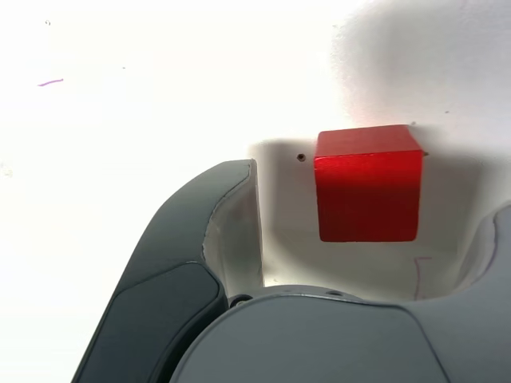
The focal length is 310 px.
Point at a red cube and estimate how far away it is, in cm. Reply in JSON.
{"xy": [366, 196], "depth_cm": 12.6}
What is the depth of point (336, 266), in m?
0.190
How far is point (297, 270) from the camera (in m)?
0.199
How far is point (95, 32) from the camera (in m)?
0.165
